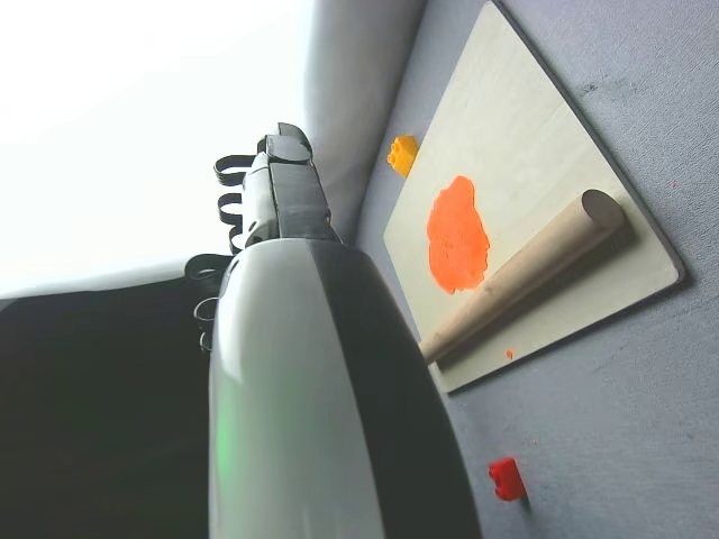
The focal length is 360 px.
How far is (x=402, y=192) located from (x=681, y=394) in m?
0.332

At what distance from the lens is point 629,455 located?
0.220 m

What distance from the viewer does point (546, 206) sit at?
0.247 m

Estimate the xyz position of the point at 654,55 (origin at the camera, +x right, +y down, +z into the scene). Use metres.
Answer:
(0.143, -0.124, 0.171)

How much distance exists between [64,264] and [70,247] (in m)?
0.034

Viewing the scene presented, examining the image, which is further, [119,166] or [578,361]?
[119,166]

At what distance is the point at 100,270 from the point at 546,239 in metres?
0.563

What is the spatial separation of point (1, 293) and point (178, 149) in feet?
1.083

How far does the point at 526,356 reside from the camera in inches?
11.49

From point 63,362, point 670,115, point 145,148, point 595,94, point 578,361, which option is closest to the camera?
point 670,115

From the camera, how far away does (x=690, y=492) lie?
188 mm

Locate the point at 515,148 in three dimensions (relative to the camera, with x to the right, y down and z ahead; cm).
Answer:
(10.7, -11.3, 26.4)

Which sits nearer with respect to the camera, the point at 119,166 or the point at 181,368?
the point at 119,166

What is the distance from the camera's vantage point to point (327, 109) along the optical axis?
407mm

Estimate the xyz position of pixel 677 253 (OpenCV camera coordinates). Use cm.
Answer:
(15.9, -2.4, 17.9)

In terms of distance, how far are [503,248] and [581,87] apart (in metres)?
0.121

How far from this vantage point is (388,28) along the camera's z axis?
34.8 cm

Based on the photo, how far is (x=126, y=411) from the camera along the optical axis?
0.456 meters

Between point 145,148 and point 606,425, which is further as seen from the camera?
point 145,148

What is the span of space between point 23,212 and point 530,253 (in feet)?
1.712

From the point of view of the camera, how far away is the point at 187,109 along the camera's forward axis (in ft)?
1.169

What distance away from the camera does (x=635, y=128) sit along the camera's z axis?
7.39 inches

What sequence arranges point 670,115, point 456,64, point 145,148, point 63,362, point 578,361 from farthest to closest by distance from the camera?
point 63,362 > point 145,148 > point 456,64 > point 578,361 > point 670,115
